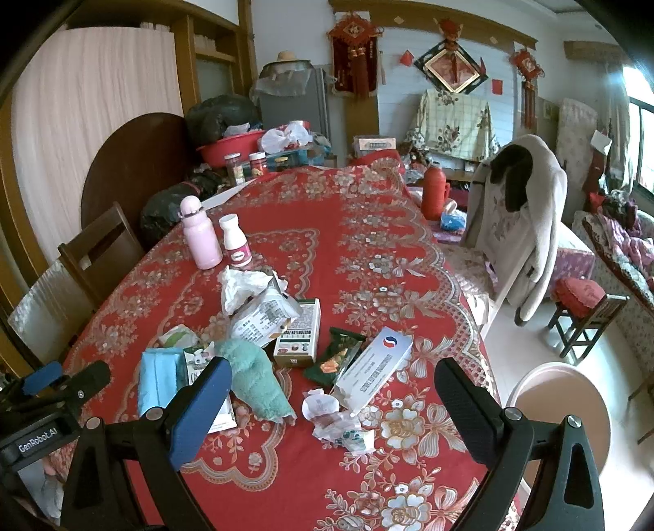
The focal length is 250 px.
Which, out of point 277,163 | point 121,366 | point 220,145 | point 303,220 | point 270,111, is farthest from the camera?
point 270,111

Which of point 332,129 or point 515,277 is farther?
point 332,129

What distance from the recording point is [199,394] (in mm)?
80

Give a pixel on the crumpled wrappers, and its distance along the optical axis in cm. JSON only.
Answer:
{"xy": [339, 425], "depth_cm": 23.3}

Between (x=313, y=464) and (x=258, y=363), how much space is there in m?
0.13

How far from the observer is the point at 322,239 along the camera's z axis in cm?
58.3

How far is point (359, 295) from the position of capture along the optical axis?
0.42 metres

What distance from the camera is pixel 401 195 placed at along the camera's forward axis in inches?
30.20

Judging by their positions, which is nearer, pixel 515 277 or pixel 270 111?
pixel 515 277

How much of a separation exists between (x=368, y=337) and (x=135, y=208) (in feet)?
4.33

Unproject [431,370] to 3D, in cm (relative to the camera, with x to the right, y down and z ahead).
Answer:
(13.3, 10.3, 29.5)

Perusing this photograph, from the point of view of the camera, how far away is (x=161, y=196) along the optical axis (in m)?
0.89

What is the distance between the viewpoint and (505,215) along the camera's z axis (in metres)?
0.73

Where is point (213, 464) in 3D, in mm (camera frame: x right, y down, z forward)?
(-132, 200, 217)

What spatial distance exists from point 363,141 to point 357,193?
0.23 meters

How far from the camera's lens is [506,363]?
3.390ft

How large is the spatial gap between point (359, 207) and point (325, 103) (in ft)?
5.17

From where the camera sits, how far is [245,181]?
96.9cm
